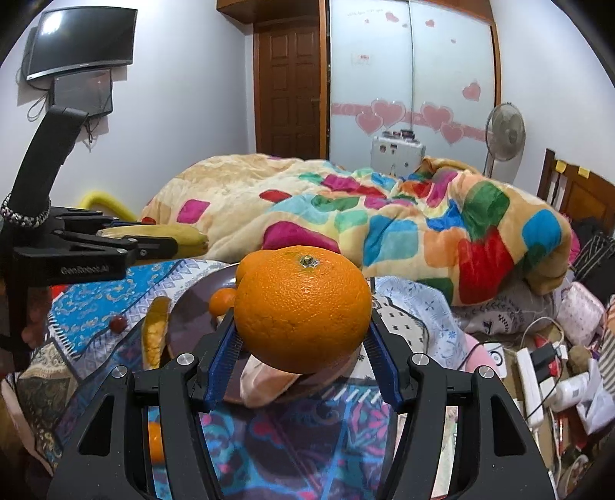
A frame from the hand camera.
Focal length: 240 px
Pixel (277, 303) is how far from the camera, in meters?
Approx. 0.082m.
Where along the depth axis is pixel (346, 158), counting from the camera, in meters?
Approx. 1.885m.
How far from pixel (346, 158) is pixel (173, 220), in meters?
Approx. 1.653m.
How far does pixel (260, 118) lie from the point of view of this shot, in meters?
Approx. 2.415m.
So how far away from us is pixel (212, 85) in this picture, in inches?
Approx. 66.9in.
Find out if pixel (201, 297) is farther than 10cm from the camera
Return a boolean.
True
